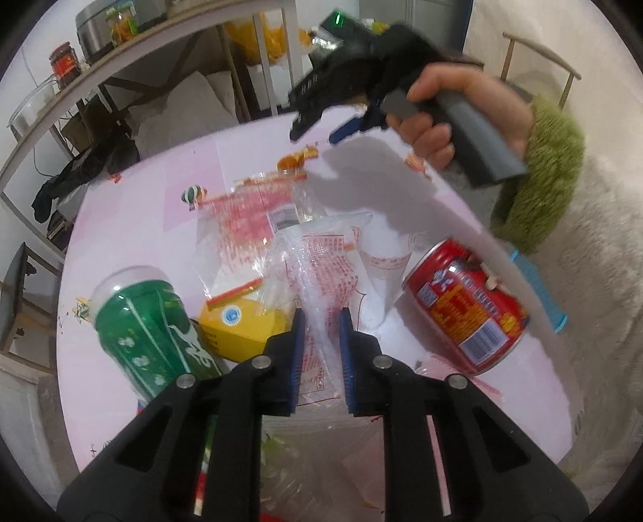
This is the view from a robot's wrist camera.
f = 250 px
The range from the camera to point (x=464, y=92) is 12 centimeters.
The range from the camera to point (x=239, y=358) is 16 centimeters.
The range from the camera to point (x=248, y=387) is 7 centimeters.
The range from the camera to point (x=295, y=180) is 28 centimeters.
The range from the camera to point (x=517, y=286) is 20 centimeters.
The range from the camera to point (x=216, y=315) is 17 centimeters.
